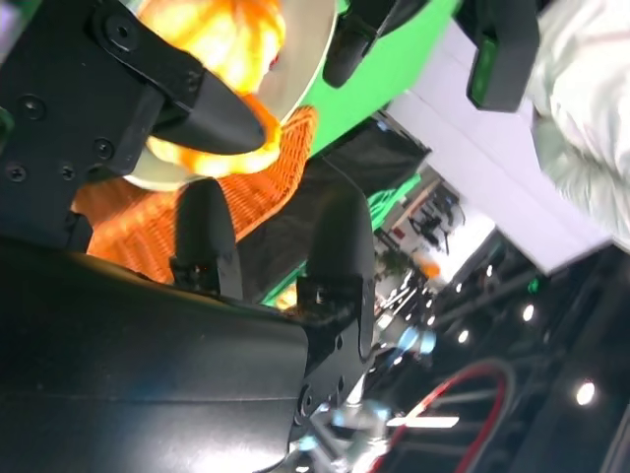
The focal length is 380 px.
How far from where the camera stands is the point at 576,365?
355.8 cm

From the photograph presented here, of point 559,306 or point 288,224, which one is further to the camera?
point 559,306

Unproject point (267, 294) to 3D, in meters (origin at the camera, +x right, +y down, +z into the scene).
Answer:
(-0.135, 0.150, 0.979)

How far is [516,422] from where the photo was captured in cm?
359.6

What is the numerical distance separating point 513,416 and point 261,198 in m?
4.116

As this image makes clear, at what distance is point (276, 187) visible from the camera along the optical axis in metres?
0.534

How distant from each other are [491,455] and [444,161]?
2852 mm

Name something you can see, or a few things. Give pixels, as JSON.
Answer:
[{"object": "bowl", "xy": [307, 50]}]

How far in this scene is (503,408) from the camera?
151.78 inches

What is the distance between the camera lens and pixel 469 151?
2.363 metres

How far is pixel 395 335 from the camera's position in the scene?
1214mm

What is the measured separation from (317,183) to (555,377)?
3713 mm

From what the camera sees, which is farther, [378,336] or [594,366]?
[594,366]

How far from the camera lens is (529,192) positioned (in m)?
2.256

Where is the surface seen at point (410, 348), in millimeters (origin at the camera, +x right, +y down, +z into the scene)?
(288, 358, 1213)

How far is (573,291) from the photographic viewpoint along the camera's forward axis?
4.360 metres

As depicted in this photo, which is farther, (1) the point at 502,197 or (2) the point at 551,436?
(2) the point at 551,436

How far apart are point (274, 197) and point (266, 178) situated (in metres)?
0.029
